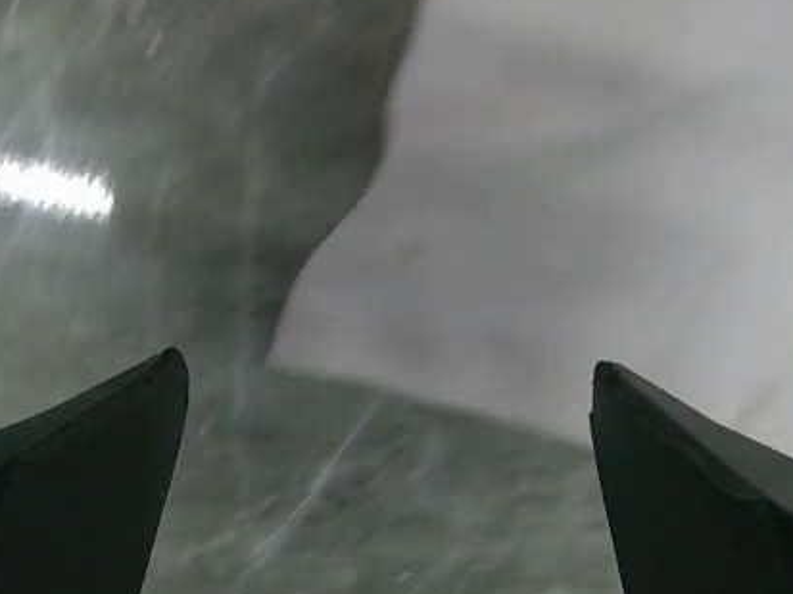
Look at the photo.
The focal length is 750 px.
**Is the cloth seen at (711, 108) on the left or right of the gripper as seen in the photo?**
right

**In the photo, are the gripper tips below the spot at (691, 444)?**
no

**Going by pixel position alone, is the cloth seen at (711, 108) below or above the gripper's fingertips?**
above

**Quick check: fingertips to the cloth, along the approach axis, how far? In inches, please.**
3.4 inches

